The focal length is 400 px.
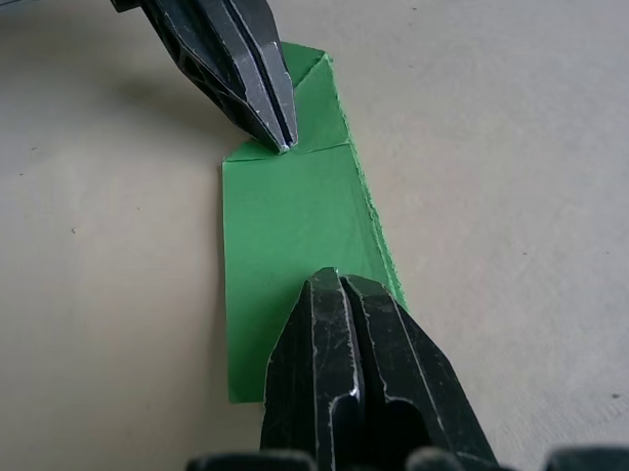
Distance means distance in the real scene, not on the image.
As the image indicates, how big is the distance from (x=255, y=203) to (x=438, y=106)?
0.067m

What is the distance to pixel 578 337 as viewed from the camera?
94 millimetres

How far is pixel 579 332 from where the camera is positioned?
0.094 metres

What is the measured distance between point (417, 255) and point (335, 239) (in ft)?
0.076

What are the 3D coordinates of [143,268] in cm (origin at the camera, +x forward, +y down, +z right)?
(11.4, 1.0, -4.9)

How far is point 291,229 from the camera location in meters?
0.117

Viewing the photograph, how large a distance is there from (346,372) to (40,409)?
8.5 centimetres

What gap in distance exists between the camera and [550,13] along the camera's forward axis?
0.146m

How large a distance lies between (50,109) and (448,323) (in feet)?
0.510

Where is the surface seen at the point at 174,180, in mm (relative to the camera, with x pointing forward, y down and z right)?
(128, -18, -45)

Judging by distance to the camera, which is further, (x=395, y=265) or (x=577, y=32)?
(x=577, y=32)

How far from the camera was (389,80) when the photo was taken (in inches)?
5.39

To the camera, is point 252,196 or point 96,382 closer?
point 96,382

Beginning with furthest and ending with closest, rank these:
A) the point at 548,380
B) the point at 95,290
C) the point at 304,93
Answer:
the point at 304,93 → the point at 95,290 → the point at 548,380

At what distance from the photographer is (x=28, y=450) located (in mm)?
94

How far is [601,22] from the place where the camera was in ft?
0.467

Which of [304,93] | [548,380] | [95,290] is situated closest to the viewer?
[548,380]

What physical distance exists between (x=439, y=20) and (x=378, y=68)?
3.4 centimetres

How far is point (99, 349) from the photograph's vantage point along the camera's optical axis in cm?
10.4

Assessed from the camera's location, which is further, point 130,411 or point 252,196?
point 252,196

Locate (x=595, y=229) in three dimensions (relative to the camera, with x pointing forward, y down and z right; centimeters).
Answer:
(10.6, -0.2, 7.5)

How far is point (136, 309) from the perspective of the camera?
10.9cm

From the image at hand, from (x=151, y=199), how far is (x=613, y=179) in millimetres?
136
